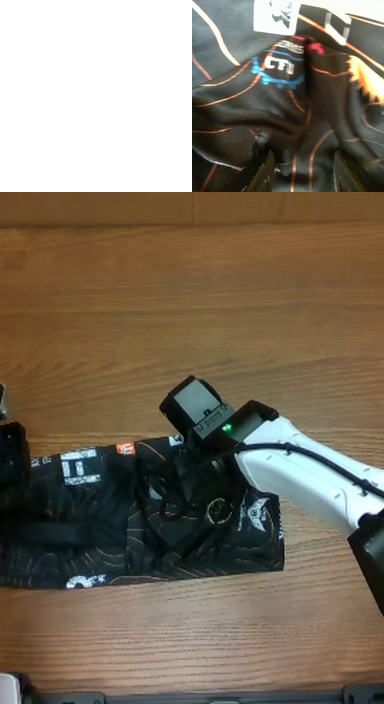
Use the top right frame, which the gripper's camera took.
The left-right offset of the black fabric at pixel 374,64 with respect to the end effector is 1.5 inches right.
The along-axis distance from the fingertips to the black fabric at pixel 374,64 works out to 0.7 inches.
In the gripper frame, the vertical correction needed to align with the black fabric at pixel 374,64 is 1.9 inches up.
